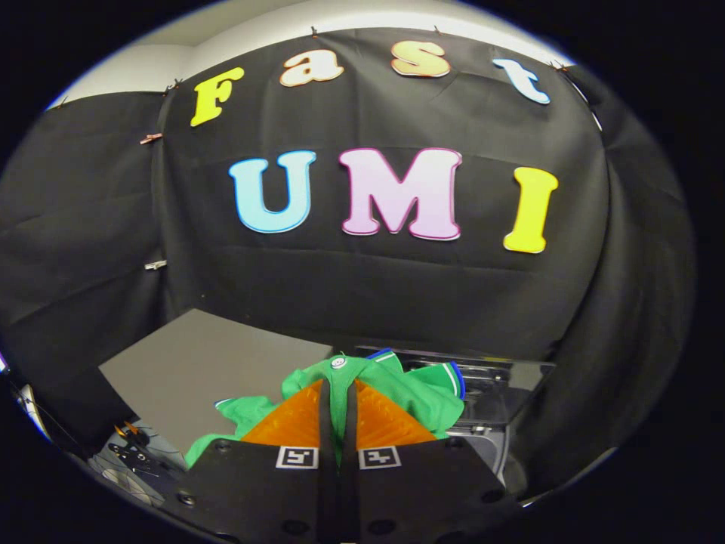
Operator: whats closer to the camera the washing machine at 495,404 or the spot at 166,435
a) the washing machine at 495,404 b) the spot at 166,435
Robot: b
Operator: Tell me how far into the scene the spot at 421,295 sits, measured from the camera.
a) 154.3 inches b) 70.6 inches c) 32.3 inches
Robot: c
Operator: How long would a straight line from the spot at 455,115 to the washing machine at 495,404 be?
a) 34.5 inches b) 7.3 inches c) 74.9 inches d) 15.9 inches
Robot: a
